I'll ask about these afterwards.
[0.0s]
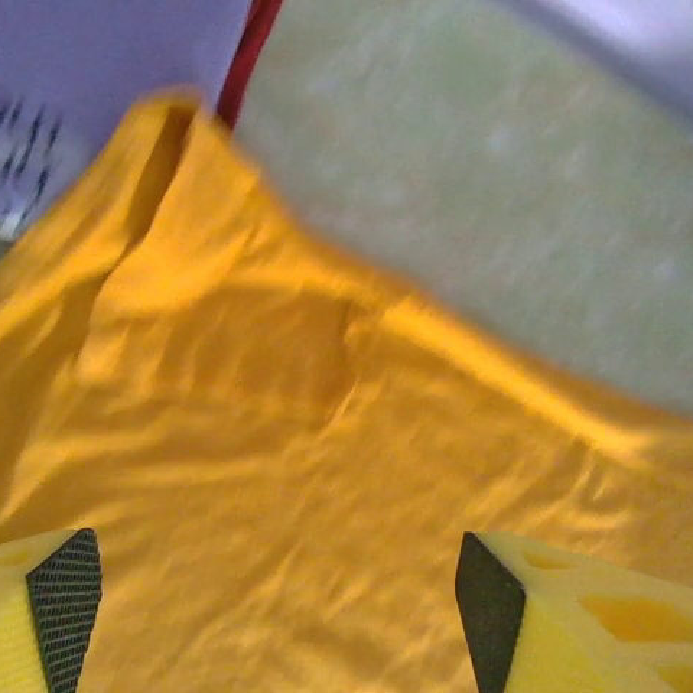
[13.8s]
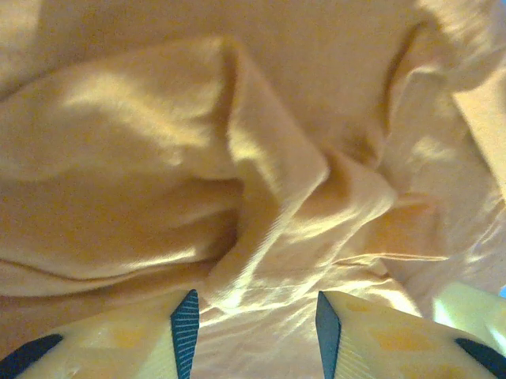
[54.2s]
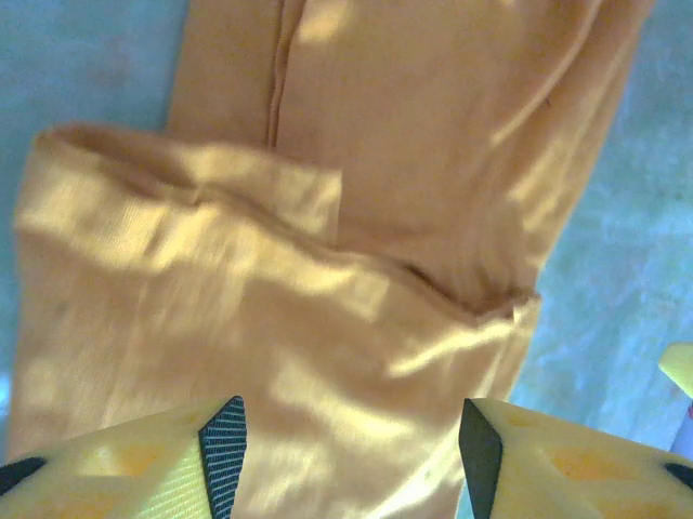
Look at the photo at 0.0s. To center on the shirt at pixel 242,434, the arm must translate left.
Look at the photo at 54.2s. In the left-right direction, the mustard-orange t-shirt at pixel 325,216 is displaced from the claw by 1 cm left.
